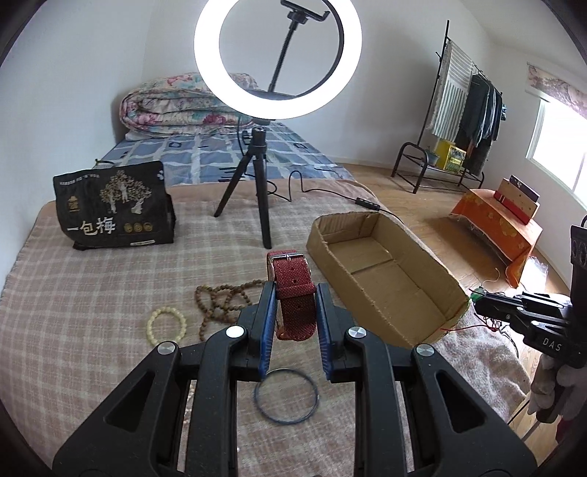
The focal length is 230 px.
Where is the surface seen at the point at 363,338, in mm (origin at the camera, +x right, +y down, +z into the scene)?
(25, 39, 74)

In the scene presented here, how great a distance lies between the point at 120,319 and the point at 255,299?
7.84 inches

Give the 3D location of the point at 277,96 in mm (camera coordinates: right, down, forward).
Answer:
(-25, -204, 298)

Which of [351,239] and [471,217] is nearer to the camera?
[351,239]

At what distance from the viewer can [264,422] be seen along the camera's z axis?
0.170 meters

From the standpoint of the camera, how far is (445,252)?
1.095 metres

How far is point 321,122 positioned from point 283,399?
1.830m

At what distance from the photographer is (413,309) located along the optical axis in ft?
1.032

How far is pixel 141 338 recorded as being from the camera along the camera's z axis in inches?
8.32

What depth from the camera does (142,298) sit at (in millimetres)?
256

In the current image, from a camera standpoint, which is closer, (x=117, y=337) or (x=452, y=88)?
(x=117, y=337)

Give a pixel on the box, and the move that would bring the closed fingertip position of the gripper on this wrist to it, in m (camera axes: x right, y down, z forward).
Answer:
(444,282), offset (0.255, 0.052, 0.185)

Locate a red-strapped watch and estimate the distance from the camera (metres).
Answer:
(293, 289), 0.111 metres

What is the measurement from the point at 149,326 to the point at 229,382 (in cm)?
25.0

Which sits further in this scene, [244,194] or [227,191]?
[244,194]

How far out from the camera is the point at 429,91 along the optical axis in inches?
66.53

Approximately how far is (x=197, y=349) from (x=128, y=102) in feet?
3.758

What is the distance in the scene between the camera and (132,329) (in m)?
0.216

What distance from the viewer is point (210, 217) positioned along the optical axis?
436mm
